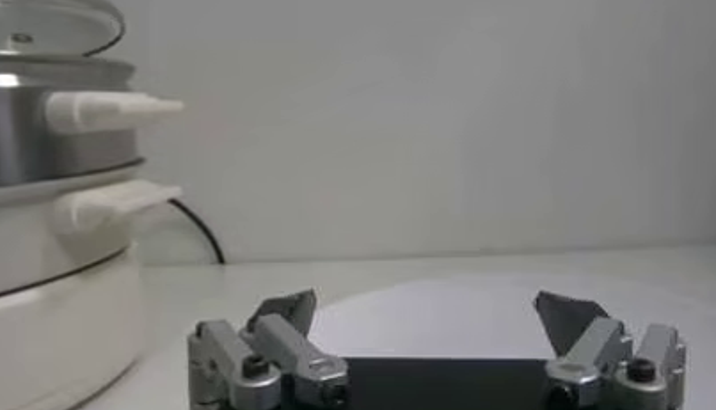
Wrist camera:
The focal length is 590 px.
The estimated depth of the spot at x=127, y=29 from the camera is 69.2 centimeters.
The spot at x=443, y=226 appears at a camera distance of 68.5 centimeters.
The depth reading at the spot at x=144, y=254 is 73.1 centimeters.
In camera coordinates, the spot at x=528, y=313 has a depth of 46.7 centimeters.
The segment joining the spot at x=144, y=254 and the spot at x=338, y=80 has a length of 31.3 centimeters.
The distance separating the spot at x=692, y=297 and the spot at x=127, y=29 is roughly 66.2 centimeters.
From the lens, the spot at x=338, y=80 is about 67.1 centimeters away.
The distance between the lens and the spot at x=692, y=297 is 51.3 centimeters.
